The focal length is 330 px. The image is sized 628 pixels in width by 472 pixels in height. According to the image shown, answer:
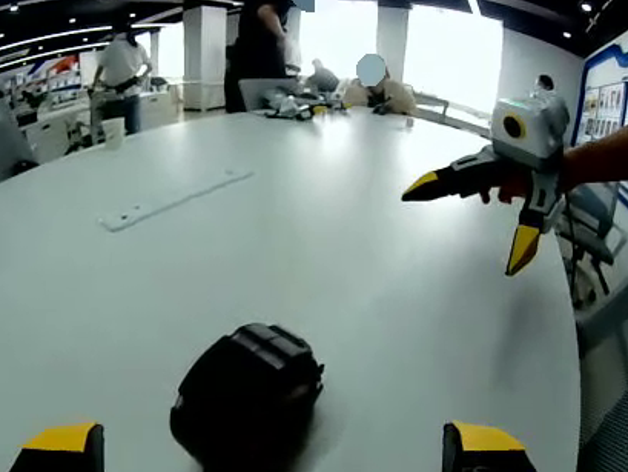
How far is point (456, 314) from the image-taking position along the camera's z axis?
310 mm

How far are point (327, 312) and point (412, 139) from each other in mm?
1052

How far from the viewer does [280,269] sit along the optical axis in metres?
0.347

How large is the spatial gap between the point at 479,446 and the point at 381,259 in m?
0.313

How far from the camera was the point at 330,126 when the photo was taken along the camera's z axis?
1.170 metres

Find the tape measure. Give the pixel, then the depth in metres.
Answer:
(247,402), 0.122 metres

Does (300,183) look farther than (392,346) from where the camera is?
Yes

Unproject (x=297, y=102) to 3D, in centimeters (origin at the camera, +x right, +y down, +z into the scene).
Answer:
(-5.8, -53.8, 122.4)

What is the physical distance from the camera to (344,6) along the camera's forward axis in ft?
14.528

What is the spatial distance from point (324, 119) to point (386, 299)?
1152 millimetres

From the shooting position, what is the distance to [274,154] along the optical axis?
29.63 inches

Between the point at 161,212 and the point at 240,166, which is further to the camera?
the point at 240,166

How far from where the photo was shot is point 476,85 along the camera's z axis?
4089mm

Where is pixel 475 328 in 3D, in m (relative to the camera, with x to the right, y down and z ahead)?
(0.168, 0.089, 0.295)

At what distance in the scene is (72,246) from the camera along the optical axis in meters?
0.346

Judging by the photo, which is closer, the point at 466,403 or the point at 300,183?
the point at 466,403

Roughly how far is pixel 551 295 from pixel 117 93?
3089 mm

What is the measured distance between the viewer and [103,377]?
19.7 cm
